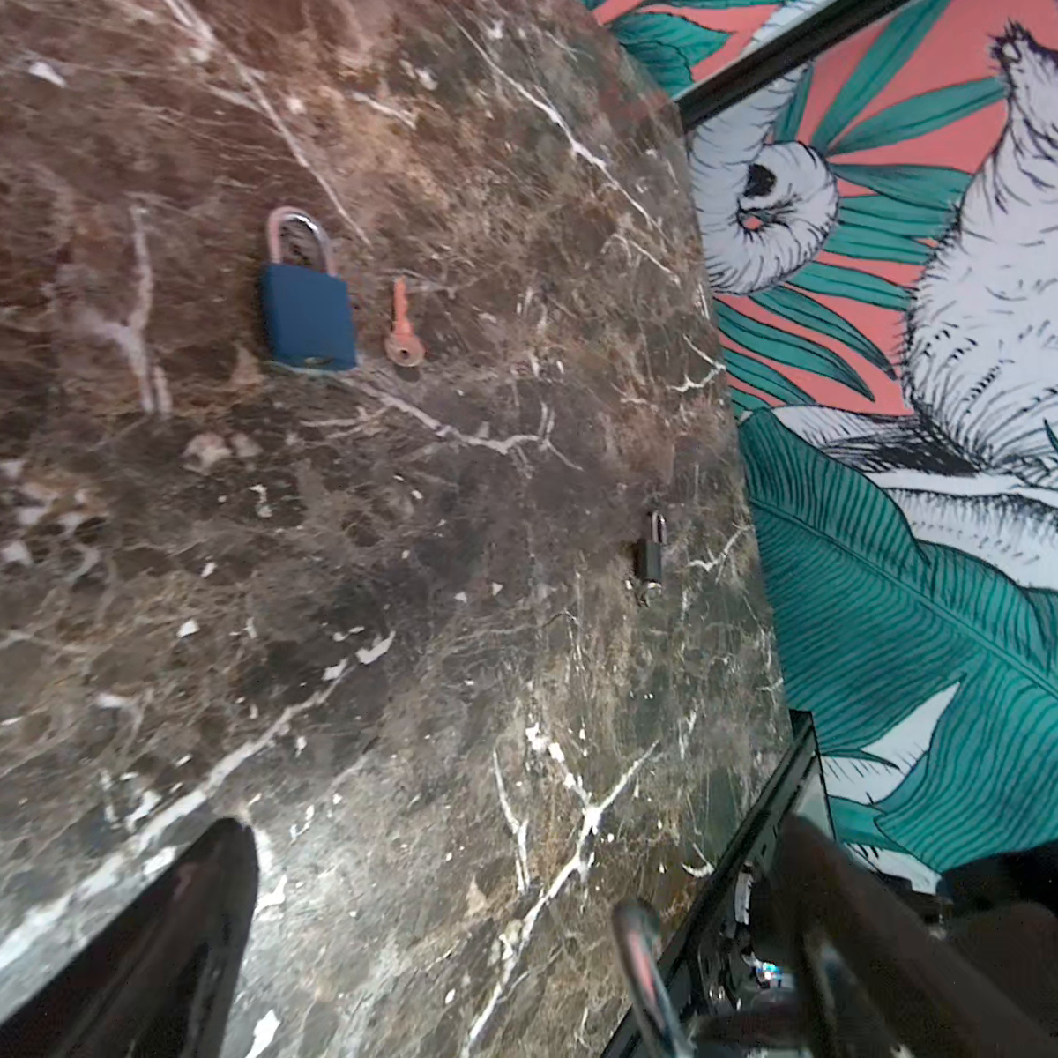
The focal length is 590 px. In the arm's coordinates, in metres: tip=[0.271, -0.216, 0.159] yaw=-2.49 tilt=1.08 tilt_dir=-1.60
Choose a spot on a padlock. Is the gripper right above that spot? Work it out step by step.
Padlock: pixel (306, 316)
Spot straight below the gripper: (136, 780)
Offset right in the picture ≈ 0.031 m
Offset up in the picture ≈ 0.163 m
Picture right, in the arm's axes = (cos(yaw), sin(yaw)) = (cos(-2.49), sin(-2.49)) = (-0.795, -0.606)
Picture up, in the arm's axes = (-sin(yaw), cos(yaw)) = (0.606, -0.795)
Move = offset right · picture right + offset up · picture up = 0.031 · (-0.795, -0.606) + 0.163 · (0.606, -0.795) = (0.074, -0.148) m
New position = tip + move = (0.271, -0.216) + (0.074, -0.148) = (0.345, -0.364) m
Length of the move = √(0.074² + (-0.148)²) = 0.165 m
Lined up (within 0.02 m)? 0.165 ≥ 0.02, so no
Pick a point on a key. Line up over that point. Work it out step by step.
Key: pixel (403, 331)
Spot straight below the gripper: (136, 780)
Offset right in the picture ≈ 0.088 m
Offset up in the picture ≈ 0.186 m
Picture right, in the arm's axes = (cos(yaw), sin(yaw)) = (cos(-2.49), sin(-2.49)) = (-0.795, -0.606)
Picture up, in the arm's axes = (-sin(yaw), cos(yaw)) = (0.606, -0.795)
Move = offset right · picture right + offset up · picture up = 0.088 · (-0.795, -0.606) + 0.186 · (0.606, -0.795) = (0.043, -0.201) m
New position = tip + move = (0.271, -0.216) + (0.043, -0.201) = (0.314, -0.417) m
Length of the move = √(0.043² + (-0.201)²) = 0.206 m
Lined up already (within 0.02 m)? 0.206 ≥ 0.02, so no
